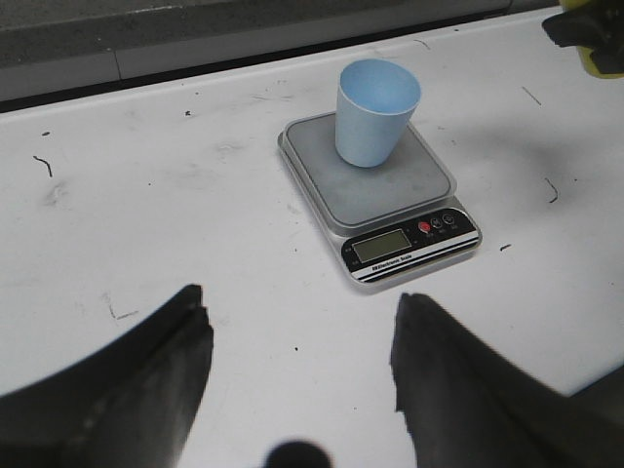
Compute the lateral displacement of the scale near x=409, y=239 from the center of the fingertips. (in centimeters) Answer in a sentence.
With respect to the gripper tips, the lateral displacement of the scale near x=409, y=239 is 9.7 cm right.
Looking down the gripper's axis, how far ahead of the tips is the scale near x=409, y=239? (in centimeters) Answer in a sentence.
Only counting the approach direction, the scale near x=409, y=239 is forward of the fingertip plane by 32.0 cm.
